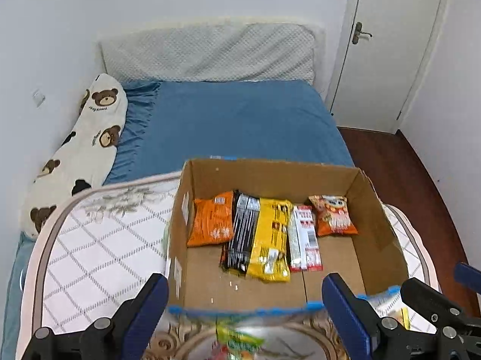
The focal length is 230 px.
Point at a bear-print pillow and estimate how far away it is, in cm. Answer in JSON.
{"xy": [90, 144], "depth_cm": 92.2}
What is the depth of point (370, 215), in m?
0.37
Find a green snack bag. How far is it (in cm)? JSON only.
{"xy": [235, 356], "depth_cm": 27.0}
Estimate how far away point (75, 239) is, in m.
0.34
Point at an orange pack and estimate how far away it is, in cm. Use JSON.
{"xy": [212, 220], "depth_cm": 37.3}
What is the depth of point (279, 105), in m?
1.21
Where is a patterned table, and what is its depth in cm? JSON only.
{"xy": [98, 251], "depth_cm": 33.8}
